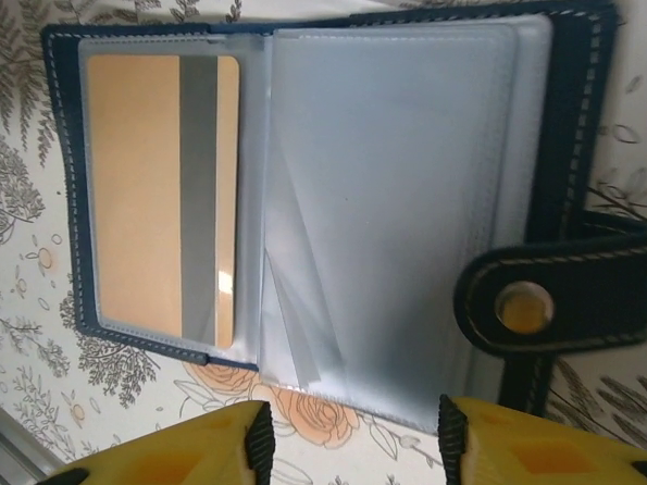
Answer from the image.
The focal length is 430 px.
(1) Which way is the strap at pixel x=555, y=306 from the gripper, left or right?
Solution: right
